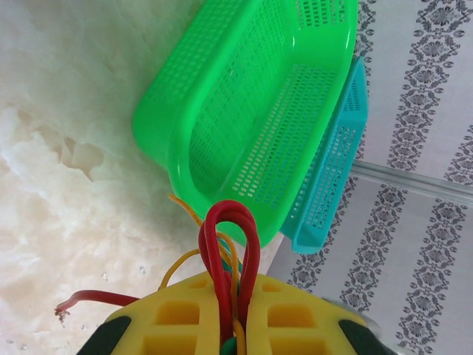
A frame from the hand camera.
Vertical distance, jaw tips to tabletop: 7 in
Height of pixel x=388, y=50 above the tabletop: 5 in
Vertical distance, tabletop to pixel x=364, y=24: 3 in
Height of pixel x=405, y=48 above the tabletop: 6 in
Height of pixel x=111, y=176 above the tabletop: 0 in
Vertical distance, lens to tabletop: 9 in
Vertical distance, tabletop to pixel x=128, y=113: 0 in
